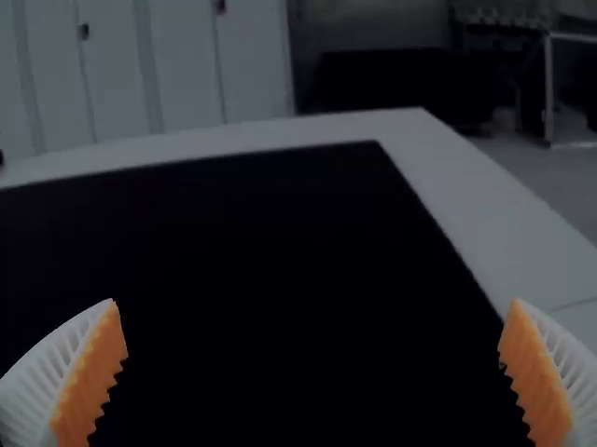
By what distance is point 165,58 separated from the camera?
125.50 inches

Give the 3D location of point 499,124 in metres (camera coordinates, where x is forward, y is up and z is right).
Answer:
(3.466, 0.799, 1.422)

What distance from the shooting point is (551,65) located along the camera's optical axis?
2723mm

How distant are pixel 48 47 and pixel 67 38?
175mm

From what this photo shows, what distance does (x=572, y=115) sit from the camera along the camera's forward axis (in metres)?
3.659

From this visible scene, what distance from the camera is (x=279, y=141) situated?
968 millimetres

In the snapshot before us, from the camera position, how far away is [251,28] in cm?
314.8

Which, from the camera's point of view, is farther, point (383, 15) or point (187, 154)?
point (383, 15)

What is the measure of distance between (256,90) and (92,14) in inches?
51.97

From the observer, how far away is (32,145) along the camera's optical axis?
334.6 centimetres

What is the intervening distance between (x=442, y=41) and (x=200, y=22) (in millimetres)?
1909

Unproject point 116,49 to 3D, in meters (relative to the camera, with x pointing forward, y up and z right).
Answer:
(3.105, 1.258, -1.295)

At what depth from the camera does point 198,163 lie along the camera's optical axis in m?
0.844

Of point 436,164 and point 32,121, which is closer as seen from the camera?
point 436,164

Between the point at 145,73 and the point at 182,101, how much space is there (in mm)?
337

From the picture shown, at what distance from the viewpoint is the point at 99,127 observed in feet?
11.038

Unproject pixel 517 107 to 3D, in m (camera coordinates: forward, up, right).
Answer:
(3.210, 0.874, 1.472)

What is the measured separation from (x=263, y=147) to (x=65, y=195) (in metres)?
0.374

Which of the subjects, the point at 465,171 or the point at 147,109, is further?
the point at 147,109

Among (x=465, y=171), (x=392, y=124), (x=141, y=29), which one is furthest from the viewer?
(x=141, y=29)

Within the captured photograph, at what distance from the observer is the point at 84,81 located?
10.433ft

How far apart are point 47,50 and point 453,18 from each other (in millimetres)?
3069

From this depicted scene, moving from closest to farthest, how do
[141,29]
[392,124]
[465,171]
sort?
1. [465,171]
2. [392,124]
3. [141,29]
